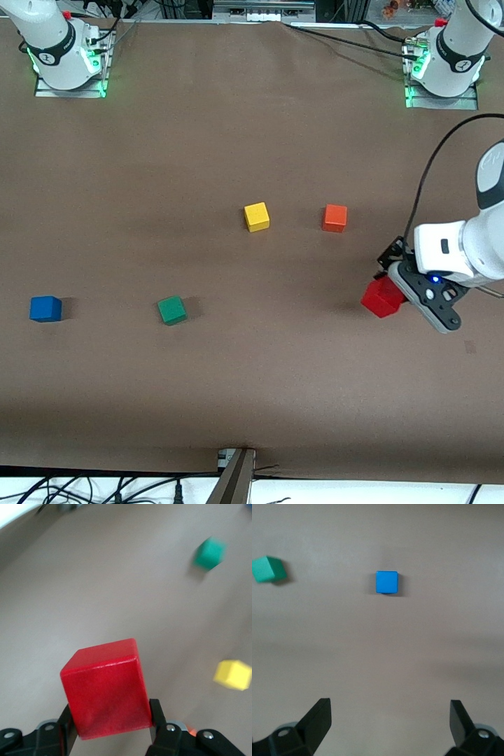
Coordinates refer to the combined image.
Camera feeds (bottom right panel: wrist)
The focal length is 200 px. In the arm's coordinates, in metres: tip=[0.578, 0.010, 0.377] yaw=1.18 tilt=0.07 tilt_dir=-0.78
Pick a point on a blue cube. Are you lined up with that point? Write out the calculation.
Blue cube: at (387, 582)
Going straight down, the gripper lands at: (404, 628)
Error right in the image ≈ -0.037 m
Error up in the image ≈ 0.116 m
Image right, in the arm's axes = (cos(yaw), sin(yaw)) = (cos(1.18), sin(1.18)) = (0.381, 0.925)
Image up, in the arm's axes = (-sin(yaw), cos(yaw)) = (-0.925, 0.381)
Move = error right × image right + error up × image up = -0.037 × (0.381, 0.925) + 0.116 × (-0.925, 0.381) = (-0.121, 0.010) m
New position = tip + move = (0.578, 0.010) + (-0.121, 0.010) = (0.457, 0.020) m
Length of the move = √((-0.121)² + 0.010²) = 0.121 m
Lined up (within 0.02 m)? 0.121 ≥ 0.02, so no
